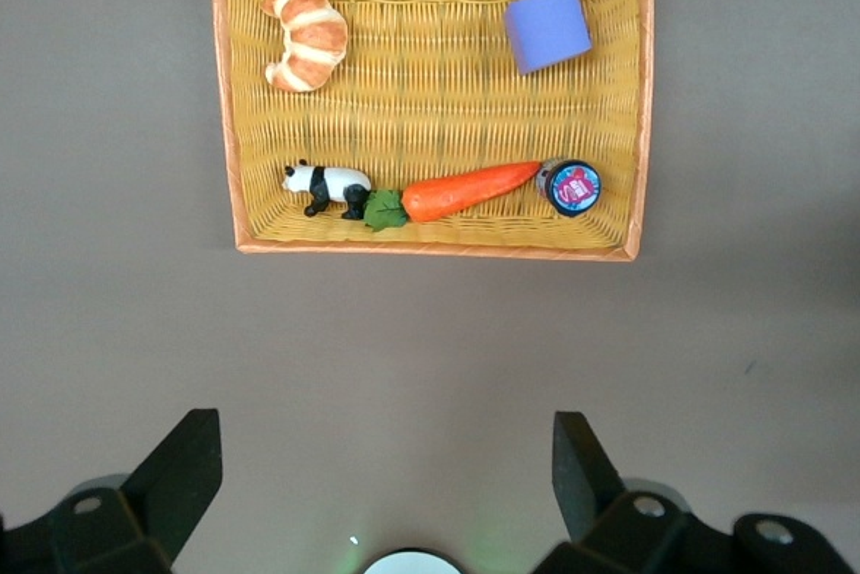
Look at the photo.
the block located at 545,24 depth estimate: 50.0cm
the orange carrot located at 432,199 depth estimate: 56.8cm
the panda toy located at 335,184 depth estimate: 57.4cm
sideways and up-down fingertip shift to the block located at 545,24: 11.9cm to the right, then 21.5cm up
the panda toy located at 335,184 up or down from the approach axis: up
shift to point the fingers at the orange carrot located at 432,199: 2.0cm to the right, then 5.8cm up
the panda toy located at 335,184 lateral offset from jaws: 7.9cm to the left
